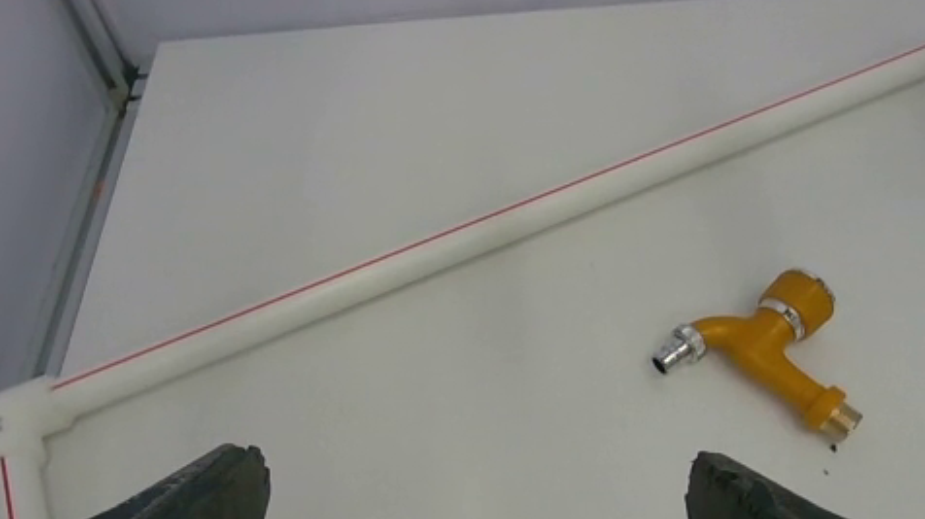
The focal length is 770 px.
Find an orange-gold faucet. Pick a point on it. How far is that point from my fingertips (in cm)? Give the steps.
Where the fingertips would meet: at (474, 469), depth ≈ 14.9 cm
Orange-gold faucet: at (797, 302), depth ≈ 43.5 cm
Ahead = object depth - fingertip depth = 43.5 - 14.9 = 28.6 cm
Right of the fingertips ≈ 17.9 cm
Down from the fingertips ≈ -6.0 cm
Distance = √(ahead² + right² + down²) = √(28.6² + 17.9² + (-6.0)²) = 34.3 cm
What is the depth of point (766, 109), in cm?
55.3
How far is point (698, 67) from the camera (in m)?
0.606
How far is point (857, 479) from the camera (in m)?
0.409
